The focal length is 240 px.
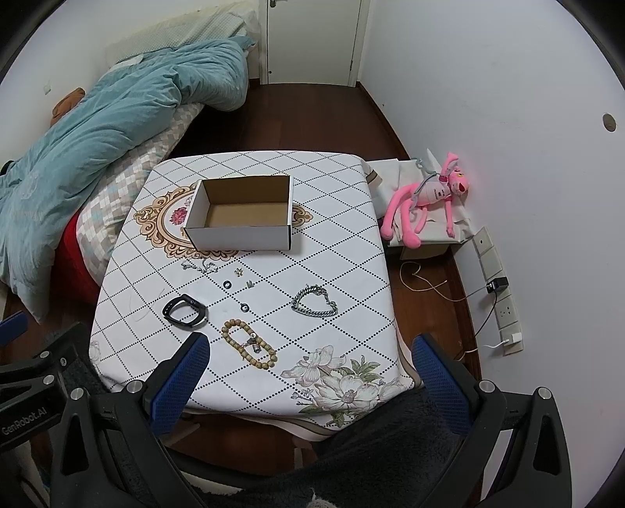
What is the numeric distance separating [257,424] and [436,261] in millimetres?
937

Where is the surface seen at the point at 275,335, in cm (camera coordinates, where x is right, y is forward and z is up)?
(-5.4, 35.2, -10.6)

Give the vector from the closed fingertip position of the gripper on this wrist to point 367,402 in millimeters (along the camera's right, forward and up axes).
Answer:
(83, 181, -167)

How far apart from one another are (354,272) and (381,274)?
1.90 inches

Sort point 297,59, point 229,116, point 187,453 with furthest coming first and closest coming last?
point 297,59 > point 229,116 > point 187,453

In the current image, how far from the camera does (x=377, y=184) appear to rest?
670 mm

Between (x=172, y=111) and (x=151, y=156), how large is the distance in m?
0.20

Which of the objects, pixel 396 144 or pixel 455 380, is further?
pixel 396 144

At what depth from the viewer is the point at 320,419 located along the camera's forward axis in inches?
12.77

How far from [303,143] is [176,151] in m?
0.82

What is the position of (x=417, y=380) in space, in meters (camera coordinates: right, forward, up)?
(0.177, 0.340, -0.190)

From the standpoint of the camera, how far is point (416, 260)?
0.94 meters

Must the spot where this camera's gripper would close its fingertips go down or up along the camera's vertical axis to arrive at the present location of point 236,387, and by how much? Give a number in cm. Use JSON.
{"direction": "down", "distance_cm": 14.1}

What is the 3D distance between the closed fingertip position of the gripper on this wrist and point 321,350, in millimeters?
234

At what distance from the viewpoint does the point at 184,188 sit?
48.8 cm

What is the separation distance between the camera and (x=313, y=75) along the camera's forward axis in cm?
178.2

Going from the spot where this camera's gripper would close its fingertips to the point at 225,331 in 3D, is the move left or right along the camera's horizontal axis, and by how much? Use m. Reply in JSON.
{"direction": "left", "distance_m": 0.132}

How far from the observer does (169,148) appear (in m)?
0.63

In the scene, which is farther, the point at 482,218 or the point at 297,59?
the point at 297,59

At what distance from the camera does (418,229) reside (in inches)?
30.62

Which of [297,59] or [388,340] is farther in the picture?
[297,59]

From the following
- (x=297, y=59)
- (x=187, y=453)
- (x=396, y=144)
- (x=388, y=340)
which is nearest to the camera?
(x=388, y=340)

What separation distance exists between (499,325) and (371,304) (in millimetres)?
575

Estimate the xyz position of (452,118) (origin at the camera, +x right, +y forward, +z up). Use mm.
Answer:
(578, 723, 599)

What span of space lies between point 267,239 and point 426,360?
33.7 cm

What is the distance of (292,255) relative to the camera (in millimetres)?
421

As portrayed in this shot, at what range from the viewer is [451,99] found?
2.266ft
